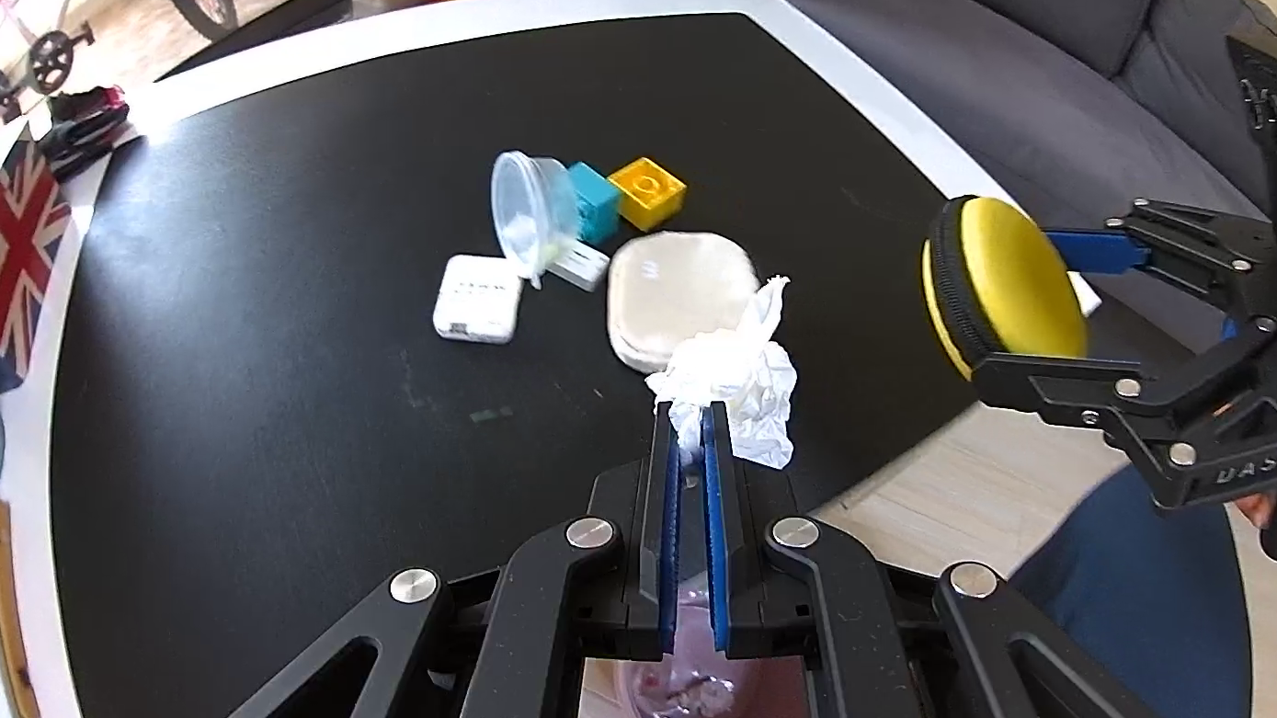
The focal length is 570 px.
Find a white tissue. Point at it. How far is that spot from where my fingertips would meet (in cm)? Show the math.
Where the fingertips would meet: pixel (690, 432), depth ≈ 13.1 cm
White tissue: pixel (742, 368), depth ≈ 12.8 cm
Ahead = object depth − fingertip depth = 12.8 − 13.1 = -0.3 cm
Right of the fingertips ≈ 1.2 cm
Down from the fingertips ≈ -1.6 cm
Straight-line distance = √(ahead² + right² + down²) = √((-0.3)² + 1.2² + (-1.6)²) = 2.0 cm
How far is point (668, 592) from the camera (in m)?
0.073
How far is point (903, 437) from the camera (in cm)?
26.8
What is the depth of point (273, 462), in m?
0.193
